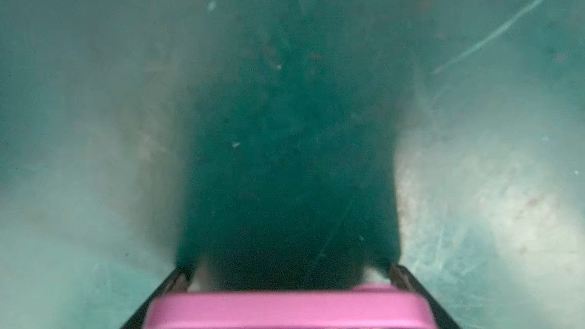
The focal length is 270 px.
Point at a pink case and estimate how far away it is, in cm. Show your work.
Location: (371, 307)
Endpoints: (147, 311), (429, 309)
Size in pixels = sqrt((429 - 147)^2 + (311 - 309)^2) = 282 px
Actual size ≈ 7.0 cm
Distance = focal length * actual size / size in pixels = 270 * 7.0 / 282 = 6.7 cm
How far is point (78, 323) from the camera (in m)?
0.107
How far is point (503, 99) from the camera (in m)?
0.064
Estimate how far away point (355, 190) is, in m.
0.077
